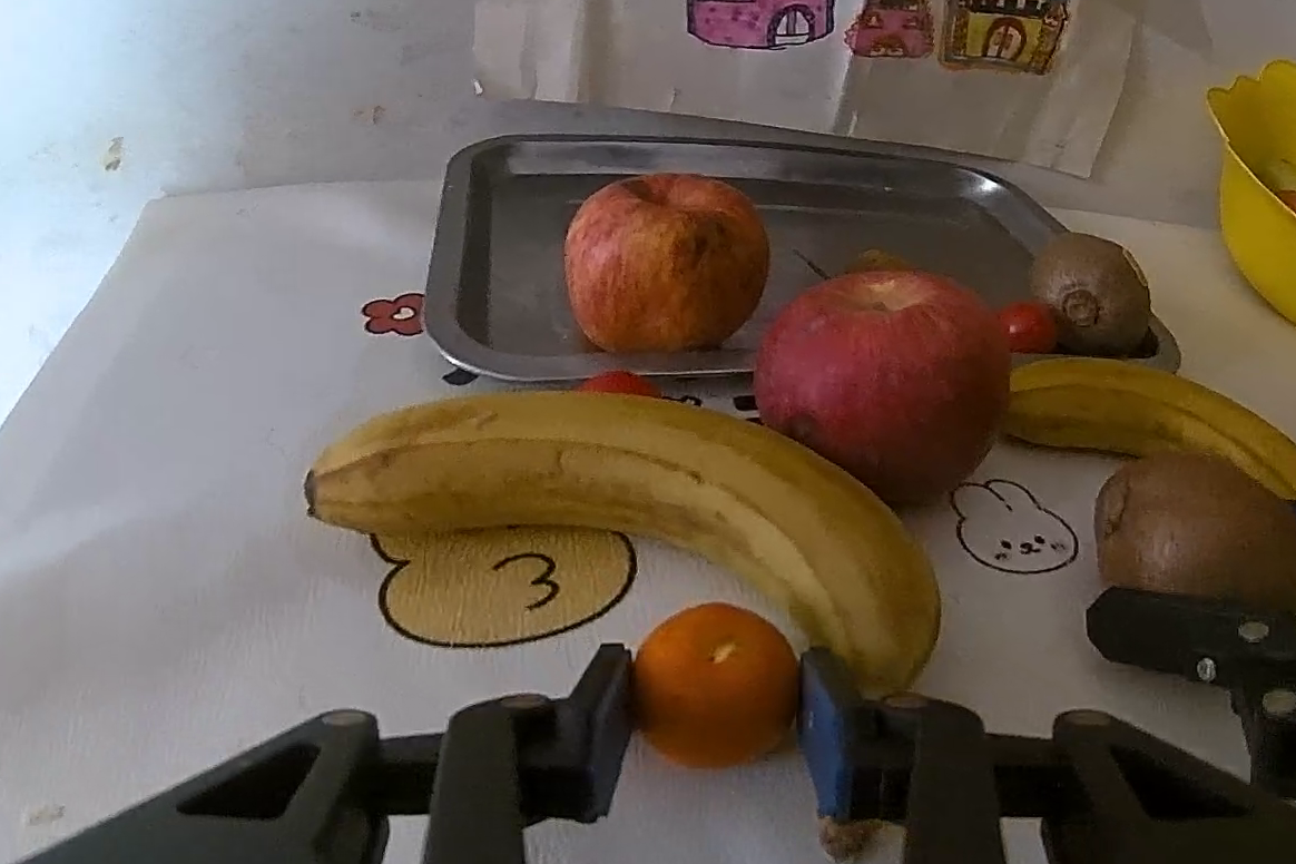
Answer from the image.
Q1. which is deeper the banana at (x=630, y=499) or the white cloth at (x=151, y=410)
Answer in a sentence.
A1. Out of the banana at (x=630, y=499) and the white cloth at (x=151, y=410), the one further from the camera is the white cloth.

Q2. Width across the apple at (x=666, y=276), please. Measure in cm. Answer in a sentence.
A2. To fit around the apple at (x=666, y=276), the fingers should spread 6.6 cm.

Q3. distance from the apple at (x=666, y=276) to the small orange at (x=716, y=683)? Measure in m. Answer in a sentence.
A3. The estimated distance from the small orange at (x=716, y=683) to the apple at (x=666, y=276) is 0.139 m.

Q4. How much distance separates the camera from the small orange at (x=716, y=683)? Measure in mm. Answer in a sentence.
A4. The range from the camera to the small orange at (x=716, y=683) is 140 mm.

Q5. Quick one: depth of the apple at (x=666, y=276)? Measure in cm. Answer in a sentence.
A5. The camera is separated from the apple at (x=666, y=276) by 24.0 cm.

